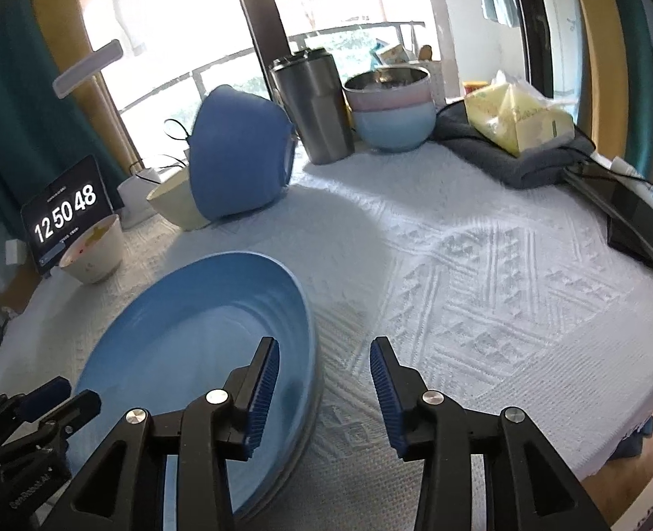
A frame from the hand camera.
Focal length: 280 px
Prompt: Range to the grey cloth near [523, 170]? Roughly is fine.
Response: 9 in

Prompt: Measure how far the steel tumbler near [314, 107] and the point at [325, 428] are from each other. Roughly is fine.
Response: 14 in

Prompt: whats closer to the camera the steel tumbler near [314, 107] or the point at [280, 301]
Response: the point at [280, 301]

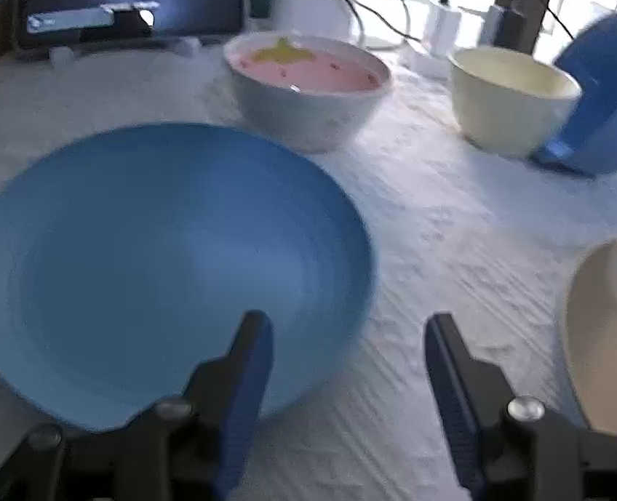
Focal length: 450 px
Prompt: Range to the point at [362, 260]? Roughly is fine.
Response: 8 in

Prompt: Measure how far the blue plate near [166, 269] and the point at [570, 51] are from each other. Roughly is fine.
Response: 16 in

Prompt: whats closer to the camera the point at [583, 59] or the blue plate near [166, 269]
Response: the blue plate near [166, 269]

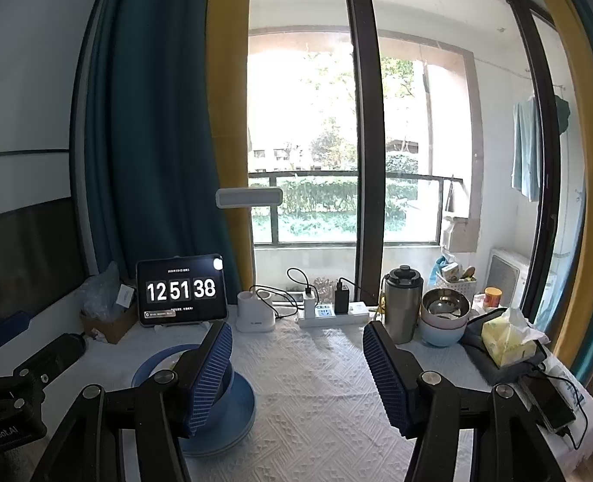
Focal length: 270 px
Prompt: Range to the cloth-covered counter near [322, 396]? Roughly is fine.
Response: 17 in

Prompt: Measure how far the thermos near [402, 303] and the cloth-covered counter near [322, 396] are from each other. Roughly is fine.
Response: 10 in

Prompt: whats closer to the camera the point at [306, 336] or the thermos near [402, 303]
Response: the thermos near [402, 303]

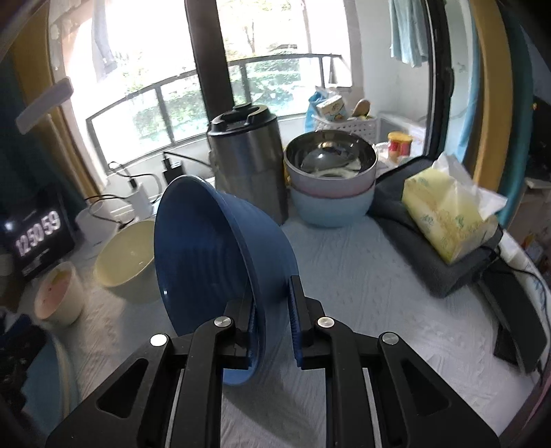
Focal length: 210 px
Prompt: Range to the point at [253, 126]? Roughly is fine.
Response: 8 in

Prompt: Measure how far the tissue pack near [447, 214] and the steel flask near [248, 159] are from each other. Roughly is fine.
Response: 10 in

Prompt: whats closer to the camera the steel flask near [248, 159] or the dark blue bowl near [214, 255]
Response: the dark blue bowl

